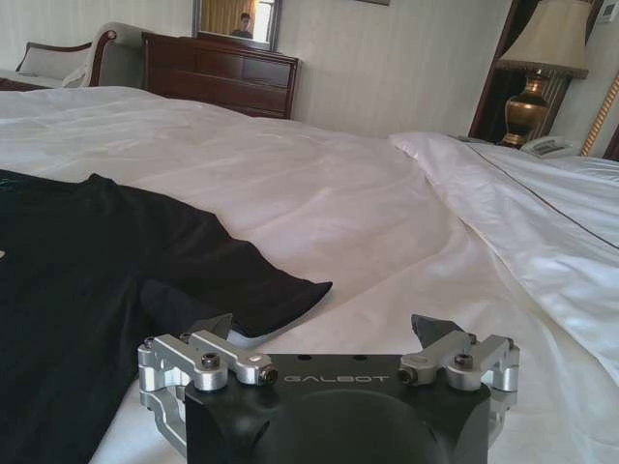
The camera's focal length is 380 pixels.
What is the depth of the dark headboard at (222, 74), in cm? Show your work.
Real span ≈ 113.4 cm
Edge pixels: (145, 58), (293, 90)
Span in pixels = sqrt((293 - 145)^2 + (90 - 58)^2) = 151 px
Distance = focal length * real span / span in pixels = 380 * 113.4 / 151 = 285.4 cm
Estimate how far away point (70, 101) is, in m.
1.060
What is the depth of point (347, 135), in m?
1.414
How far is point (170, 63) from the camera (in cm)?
281.8
